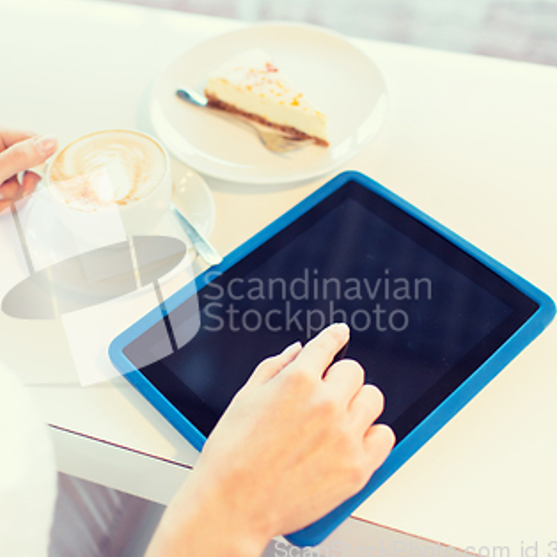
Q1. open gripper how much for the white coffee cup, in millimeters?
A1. about 95 mm

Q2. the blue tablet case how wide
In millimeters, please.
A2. about 208 mm

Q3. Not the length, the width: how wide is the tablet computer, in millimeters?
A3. about 220 mm

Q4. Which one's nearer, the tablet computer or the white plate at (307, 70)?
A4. the tablet computer

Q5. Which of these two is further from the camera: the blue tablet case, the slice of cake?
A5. the slice of cake

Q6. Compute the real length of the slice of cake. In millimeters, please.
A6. about 105 mm

